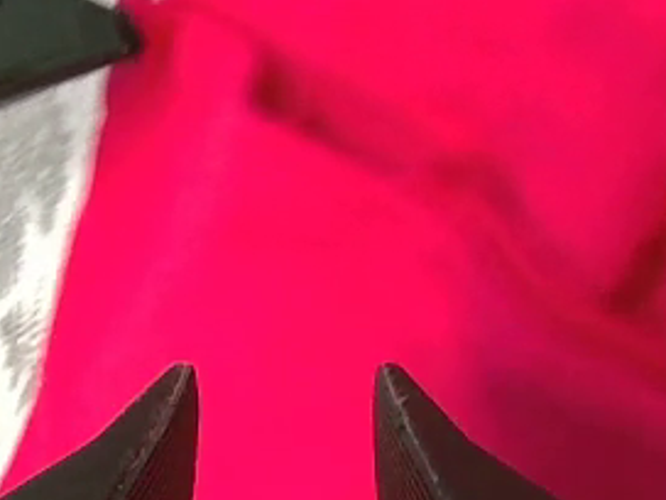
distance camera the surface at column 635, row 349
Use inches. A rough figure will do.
6in
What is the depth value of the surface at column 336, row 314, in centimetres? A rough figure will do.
23cm
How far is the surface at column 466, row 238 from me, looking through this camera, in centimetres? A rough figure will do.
19cm
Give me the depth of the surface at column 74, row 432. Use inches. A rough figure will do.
12in
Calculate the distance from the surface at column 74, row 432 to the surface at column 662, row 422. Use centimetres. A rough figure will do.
21cm
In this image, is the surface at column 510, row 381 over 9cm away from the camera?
yes
